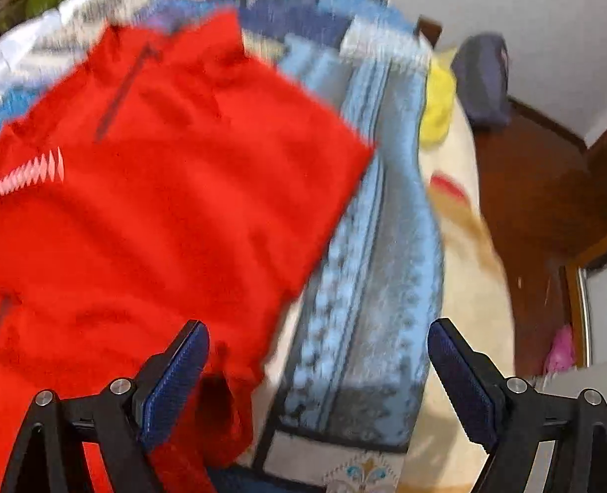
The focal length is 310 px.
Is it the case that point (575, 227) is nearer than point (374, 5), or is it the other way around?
point (374, 5)

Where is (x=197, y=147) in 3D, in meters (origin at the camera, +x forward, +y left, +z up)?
(0.219, 0.084, 0.077)

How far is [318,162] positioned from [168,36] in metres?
0.256

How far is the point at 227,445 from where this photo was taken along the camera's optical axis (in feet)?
0.429

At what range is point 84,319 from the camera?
157 millimetres

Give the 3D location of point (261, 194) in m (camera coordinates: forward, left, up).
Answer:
(0.212, 0.030, 0.036)

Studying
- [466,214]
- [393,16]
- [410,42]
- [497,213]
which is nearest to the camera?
[466,214]

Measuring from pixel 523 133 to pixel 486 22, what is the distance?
2.044 feet

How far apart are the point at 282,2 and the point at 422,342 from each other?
22.70 inches

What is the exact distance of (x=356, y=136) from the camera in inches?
8.84

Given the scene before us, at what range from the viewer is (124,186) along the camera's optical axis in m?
0.206

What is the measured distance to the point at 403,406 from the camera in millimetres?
157

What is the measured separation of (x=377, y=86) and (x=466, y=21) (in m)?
1.306

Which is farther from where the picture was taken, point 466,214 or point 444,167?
point 444,167

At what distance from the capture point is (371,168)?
0.730 ft

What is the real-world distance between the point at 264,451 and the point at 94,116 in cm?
33.7

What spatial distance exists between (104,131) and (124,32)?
0.514ft

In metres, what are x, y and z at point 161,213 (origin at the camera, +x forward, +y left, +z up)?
(0.198, 0.101, 0.023)

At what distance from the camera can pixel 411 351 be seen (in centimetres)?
17.1

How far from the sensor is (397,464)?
0.143 m

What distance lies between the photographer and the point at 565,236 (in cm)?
96.1

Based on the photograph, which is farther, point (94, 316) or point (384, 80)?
point (384, 80)

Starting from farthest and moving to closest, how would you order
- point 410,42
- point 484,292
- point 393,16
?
1. point 393,16
2. point 410,42
3. point 484,292
